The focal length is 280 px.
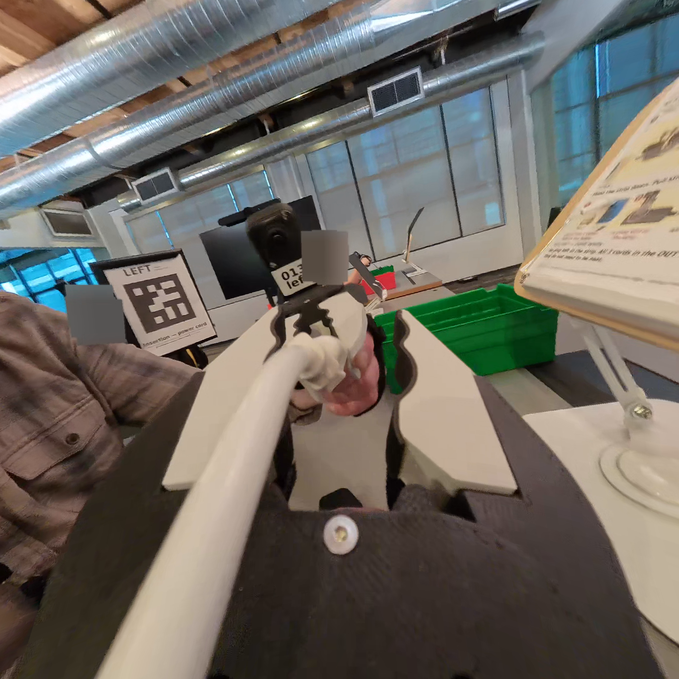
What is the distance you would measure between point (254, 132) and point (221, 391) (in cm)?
549.7

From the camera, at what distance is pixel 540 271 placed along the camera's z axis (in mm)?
296

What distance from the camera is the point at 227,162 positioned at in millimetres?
4328

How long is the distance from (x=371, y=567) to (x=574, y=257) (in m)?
0.32

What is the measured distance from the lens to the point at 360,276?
5.393 ft

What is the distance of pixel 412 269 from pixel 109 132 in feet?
11.50

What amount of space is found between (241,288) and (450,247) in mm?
3581

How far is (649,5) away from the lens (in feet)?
10.50

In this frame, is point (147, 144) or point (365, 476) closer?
point (365, 476)

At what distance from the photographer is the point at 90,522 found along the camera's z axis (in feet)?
0.18

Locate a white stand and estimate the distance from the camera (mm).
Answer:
[643, 470], 241 mm

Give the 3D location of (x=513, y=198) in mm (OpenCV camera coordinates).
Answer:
(2848, -2304, 4668)

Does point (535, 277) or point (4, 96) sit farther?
point (4, 96)

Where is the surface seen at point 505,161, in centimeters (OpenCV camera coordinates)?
(263.7, -281.7, 451.5)

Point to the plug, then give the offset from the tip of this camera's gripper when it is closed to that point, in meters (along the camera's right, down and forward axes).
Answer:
[323, 360], offset (-0.007, 0.024, -0.031)

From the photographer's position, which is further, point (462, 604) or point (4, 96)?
point (4, 96)

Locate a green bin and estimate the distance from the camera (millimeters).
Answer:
(477,330), 443 millimeters

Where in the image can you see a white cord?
(227, 459)

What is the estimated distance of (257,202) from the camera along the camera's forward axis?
4.83 m

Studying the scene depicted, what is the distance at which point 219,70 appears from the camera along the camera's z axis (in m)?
3.02

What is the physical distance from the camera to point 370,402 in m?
0.26
